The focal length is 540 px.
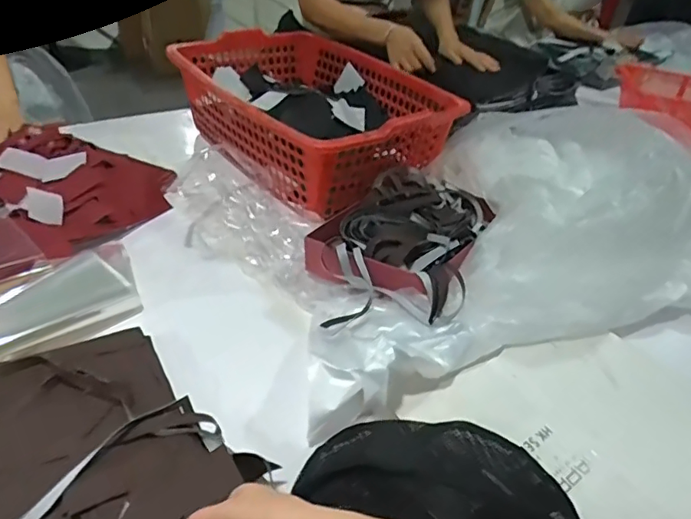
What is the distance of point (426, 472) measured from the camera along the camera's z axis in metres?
0.495

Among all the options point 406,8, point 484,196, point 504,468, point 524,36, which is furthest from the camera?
point 524,36

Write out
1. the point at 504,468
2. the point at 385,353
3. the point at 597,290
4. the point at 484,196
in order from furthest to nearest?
the point at 484,196 > the point at 597,290 > the point at 385,353 > the point at 504,468

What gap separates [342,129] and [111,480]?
84.7 centimetres

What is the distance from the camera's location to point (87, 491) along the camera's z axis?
0.488 m

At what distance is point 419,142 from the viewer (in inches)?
43.10

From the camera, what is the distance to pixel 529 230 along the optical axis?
32.99 inches

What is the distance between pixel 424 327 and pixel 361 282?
0.116m

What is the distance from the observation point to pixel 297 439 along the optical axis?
609 mm

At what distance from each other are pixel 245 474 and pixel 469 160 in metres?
0.770

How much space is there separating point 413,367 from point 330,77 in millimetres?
892

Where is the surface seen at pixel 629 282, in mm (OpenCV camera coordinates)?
(421, 35, 803)

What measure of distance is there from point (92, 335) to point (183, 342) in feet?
0.392

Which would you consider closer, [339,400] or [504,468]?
[504,468]

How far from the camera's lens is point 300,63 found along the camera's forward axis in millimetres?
1344

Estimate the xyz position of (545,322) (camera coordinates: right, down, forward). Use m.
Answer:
(0.282, 0.089, 0.764)

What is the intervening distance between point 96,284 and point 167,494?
324 mm

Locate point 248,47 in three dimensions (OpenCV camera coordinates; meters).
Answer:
(-0.222, -0.487, 1.247)

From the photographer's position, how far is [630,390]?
2.261 ft

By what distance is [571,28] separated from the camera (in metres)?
1.991

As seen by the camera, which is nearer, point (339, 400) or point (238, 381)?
point (339, 400)

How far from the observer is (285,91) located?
1186 millimetres

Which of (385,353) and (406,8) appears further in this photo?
(406,8)
